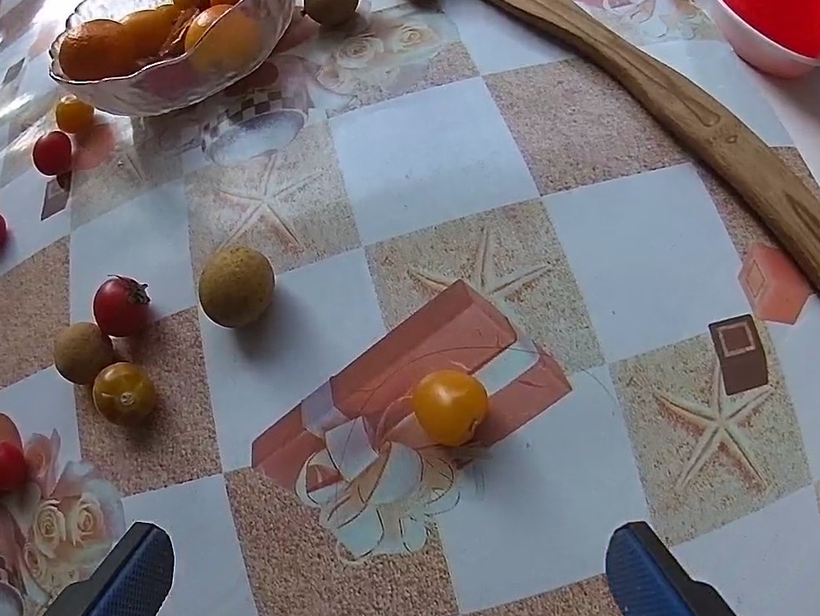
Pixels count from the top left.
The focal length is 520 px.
**Question:** Would it be wrong to deny that the long wooden strip is to the right of the small red tomato seen at (117, 302), from the camera's perspective?
**Answer:** Yes

**Question:** In a 1x2 grid whose cells are indexed by increasing x, which cell contains the long wooden strip, column 0 or column 1?
**Answer:** Column 1

